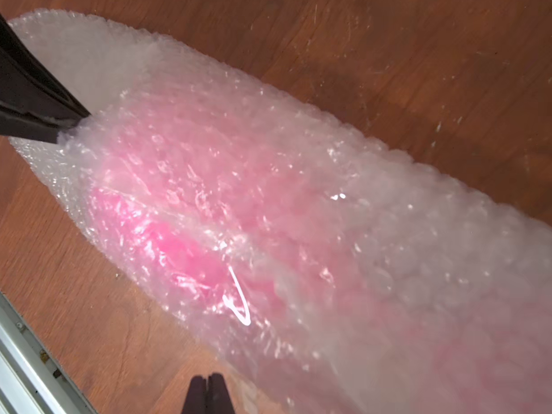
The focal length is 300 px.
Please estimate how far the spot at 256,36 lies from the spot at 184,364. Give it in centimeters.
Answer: around 19.6cm
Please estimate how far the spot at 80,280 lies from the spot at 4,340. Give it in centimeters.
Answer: around 9.9cm
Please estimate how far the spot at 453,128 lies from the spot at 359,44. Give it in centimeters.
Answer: around 6.2cm
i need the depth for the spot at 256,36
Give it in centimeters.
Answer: around 18.4cm
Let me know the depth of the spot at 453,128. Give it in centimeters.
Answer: around 17.3cm
